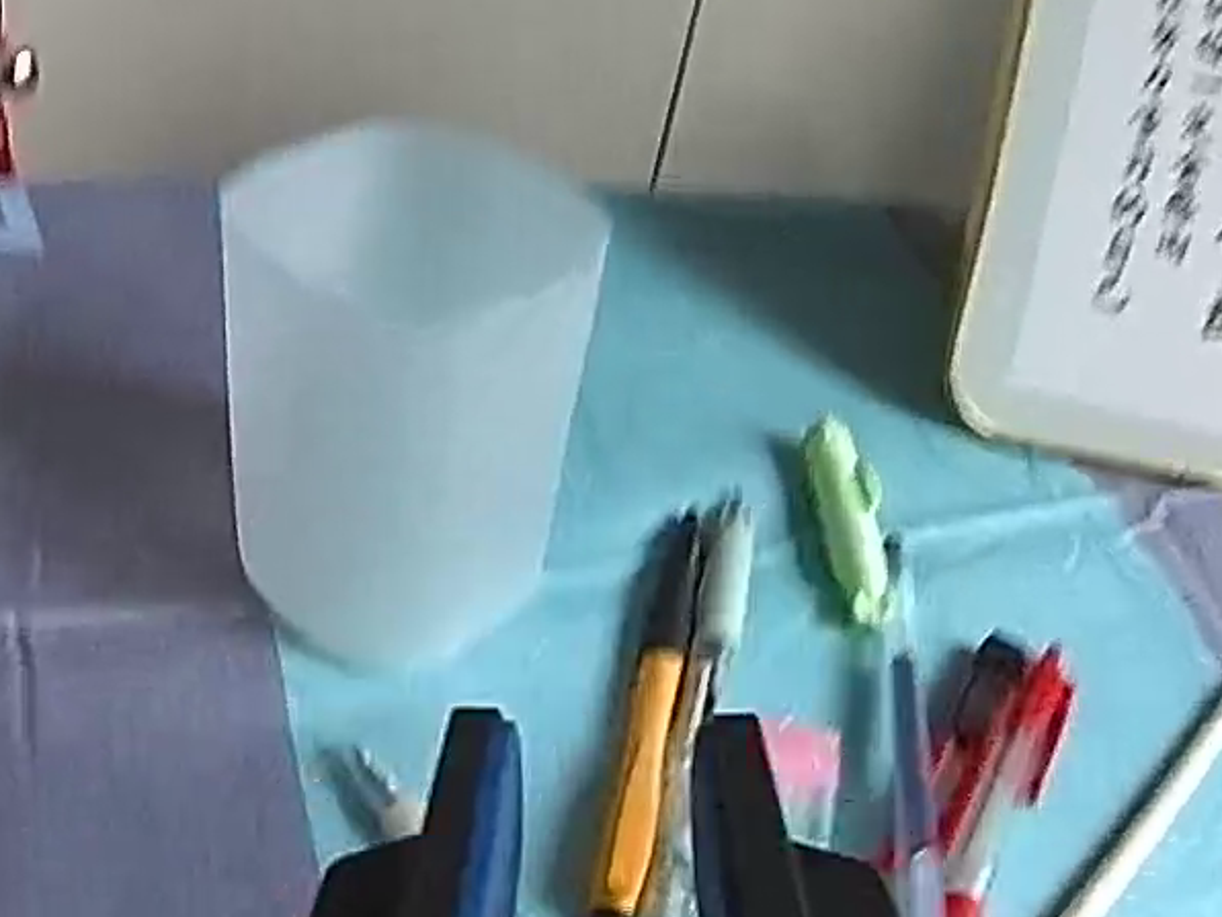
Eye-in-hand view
(1) If the silver pen near (x=1151, y=821) were moved halfway toward the frosted plastic cup, would it then be left of the frosted plastic cup in the camera's view?
Solution: No
(2) To give the frosted plastic cup more sideways clearance from the yellow-black pen near (x=648, y=780), which way should the frosted plastic cup be slid in the image, left or right?
Solution: Left
(3) To shift a zoomed-in viewing window from the yellow-black pen near (x=648, y=780) over to the silver pen near (x=1151, y=821), would the window move left or right?
Solution: Right
